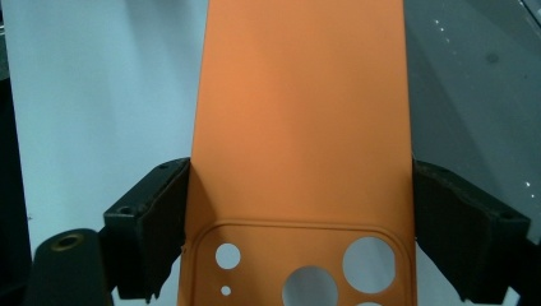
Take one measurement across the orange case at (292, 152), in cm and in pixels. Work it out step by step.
Real size ≈ 6.5 cm
Endpoints: (193, 152), (410, 152)
Size in the image = 410 - 193 = 217 px
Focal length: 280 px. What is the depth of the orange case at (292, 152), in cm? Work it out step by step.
Distance = focal length · real size / size in the image = 280 · 6.5 / 217 = 8.4 cm
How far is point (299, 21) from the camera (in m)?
0.09
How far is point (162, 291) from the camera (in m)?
0.15
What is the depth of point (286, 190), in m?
0.08
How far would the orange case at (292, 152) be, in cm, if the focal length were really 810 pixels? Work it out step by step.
Distance = focal length · real size / size in the image = 810 · 6.5 / 217 = 24.3 cm
